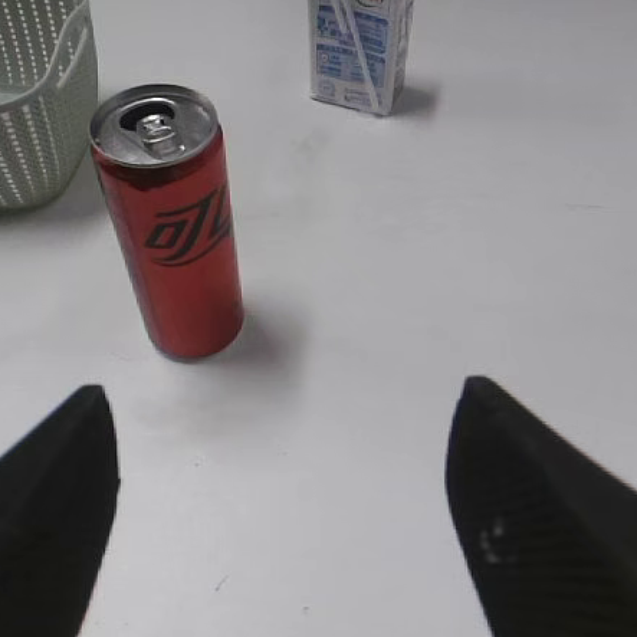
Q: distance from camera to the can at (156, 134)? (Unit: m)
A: 0.287
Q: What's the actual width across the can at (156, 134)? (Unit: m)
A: 0.051
